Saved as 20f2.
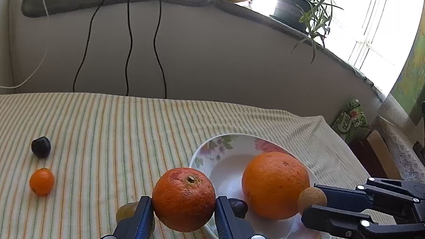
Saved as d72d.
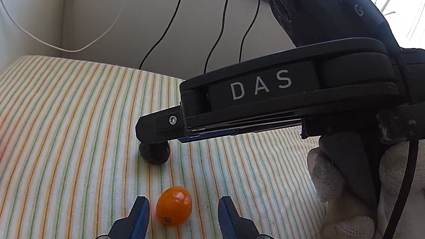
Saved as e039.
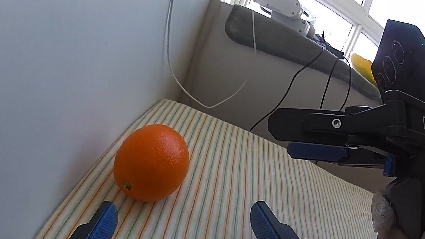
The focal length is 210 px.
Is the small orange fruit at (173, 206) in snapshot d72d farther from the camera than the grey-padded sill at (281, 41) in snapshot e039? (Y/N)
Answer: N.
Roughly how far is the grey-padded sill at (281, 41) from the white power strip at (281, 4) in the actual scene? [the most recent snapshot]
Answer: Approx. 9.4 cm.
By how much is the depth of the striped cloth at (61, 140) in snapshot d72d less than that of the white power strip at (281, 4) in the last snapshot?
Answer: 18.3 cm.
